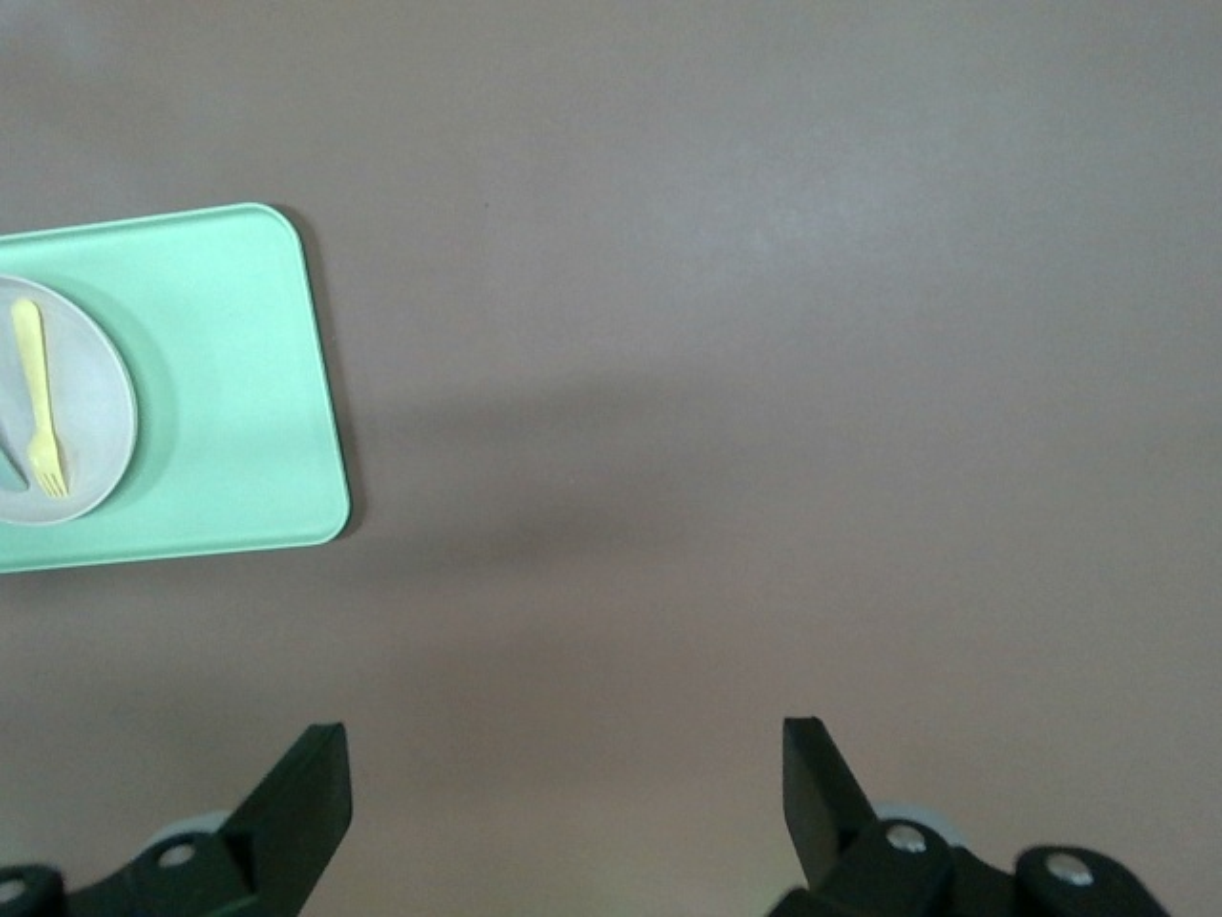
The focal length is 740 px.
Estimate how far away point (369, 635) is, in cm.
61.8
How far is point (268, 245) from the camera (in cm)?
55.3
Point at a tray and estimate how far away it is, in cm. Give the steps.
Pixel: (197, 295)
Opposite edges: (146, 218), (176, 555)
Apparent size = √((176 - 146)² + (555 - 218)²) = 338 px
Physical size ≈ 26.9 cm
Depth = focal length × physical size / apparent size = 740 × 26.9 / 338 = 58.9 cm
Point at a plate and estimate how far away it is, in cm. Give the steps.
Pixel: (90, 386)
Opposite edges: (68, 302), (68, 520)
Apparent size = 520 - 302 = 218 px
Physical size ≈ 17.7 cm
Depth = focal length × physical size / apparent size = 740 × 17.7 / 218 = 60.1 cm
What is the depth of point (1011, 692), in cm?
58.5
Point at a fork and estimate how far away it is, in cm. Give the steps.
Pixel: (27, 319)
Opposite edges: (21, 298), (51, 495)
Apparent size = √((51 - 21)² + (495 - 298)²) = 199 px
Physical size ≈ 15.8 cm
Depth = focal length × physical size / apparent size = 740 × 15.8 / 199 = 58.8 cm
